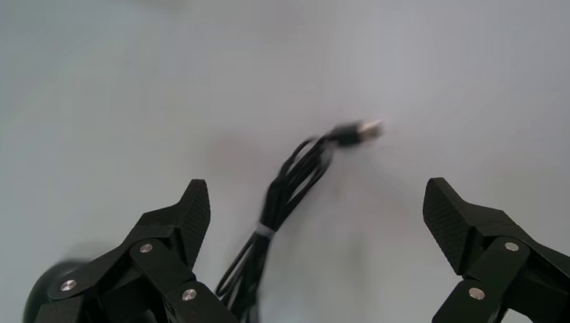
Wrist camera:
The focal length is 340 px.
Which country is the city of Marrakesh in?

Marrakesh is in Morocco.

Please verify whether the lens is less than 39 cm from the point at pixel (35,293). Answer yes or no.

yes

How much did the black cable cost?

The photo can't tell me that.

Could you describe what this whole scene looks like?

A bundled black cable with a metal-tipped plug lies on a plain, pale surface. Two black gripper fingers with silver screws reach in from the lower left and lower right. A dark, rounded object is partly hidden behind the left finger.

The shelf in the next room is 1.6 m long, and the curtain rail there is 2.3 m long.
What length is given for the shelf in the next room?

1.6 m

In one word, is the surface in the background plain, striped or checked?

Plain

